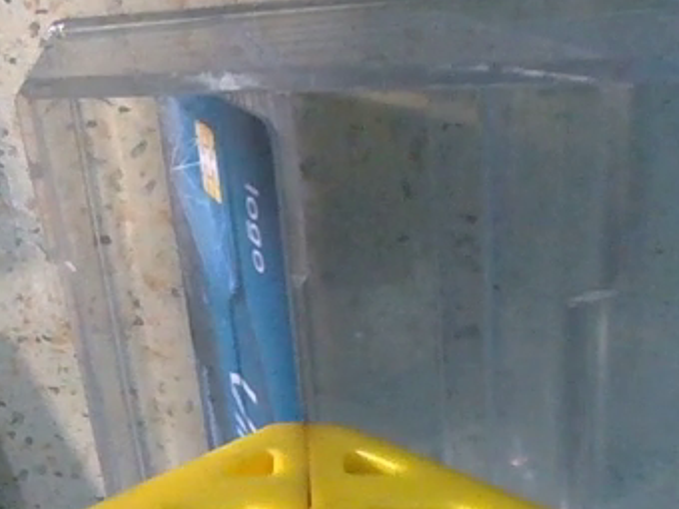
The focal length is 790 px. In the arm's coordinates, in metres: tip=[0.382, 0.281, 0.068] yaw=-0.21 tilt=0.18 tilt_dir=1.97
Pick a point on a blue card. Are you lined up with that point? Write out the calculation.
Blue card: at (240, 266)
Spot straight below the gripper: (338, 273)
Gap right in the image: about -0.013 m
Gap up in the image: about 0.013 m
Image right, in the arm's axes = (cos(yaw), sin(yaw)) = (cos(-0.21), sin(-0.21)) = (0.978, -0.208)
Image up, in the arm's axes = (-sin(yaw), cos(yaw)) = (0.208, 0.978)
Move = gap right * image right + gap up * image up = -0.013 * (0.978, -0.208) + 0.013 * (0.208, 0.978) = (-0.010, 0.015) m
New position = tip + move = (0.382, 0.281) + (-0.010, 0.015) = (0.372, 0.296) m
Length of the move = sqrt((-0.010)^2 + 0.015^2) = 0.018 m
Lined up (within 0.02 m)? 0.018 < 0.02, so yes
